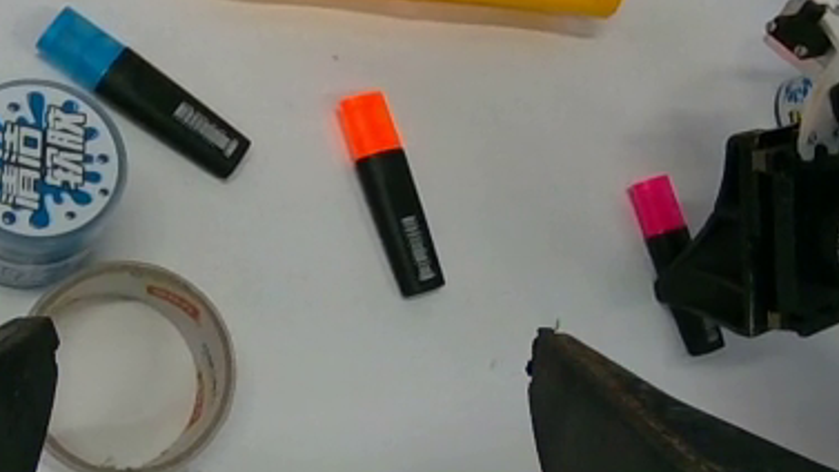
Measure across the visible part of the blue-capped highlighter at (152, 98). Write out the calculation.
True size ≈ 10.4 cm
Endpoints: (49, 28), (242, 160)
Apparent size = √((242 - 49)² + (160 - 28)²) = 234 px
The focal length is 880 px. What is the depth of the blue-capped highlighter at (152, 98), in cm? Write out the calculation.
Depth = focal length · true size / apparent size = 880 · 10.4 / 234 = 39.1 cm
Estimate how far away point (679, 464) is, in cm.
8.6
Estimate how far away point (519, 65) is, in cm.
50.7
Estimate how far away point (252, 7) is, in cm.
44.7
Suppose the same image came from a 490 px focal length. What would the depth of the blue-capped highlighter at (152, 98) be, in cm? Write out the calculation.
Depth = focal length · true size / apparent size = 490 · 10.4 / 234 = 21.8 cm
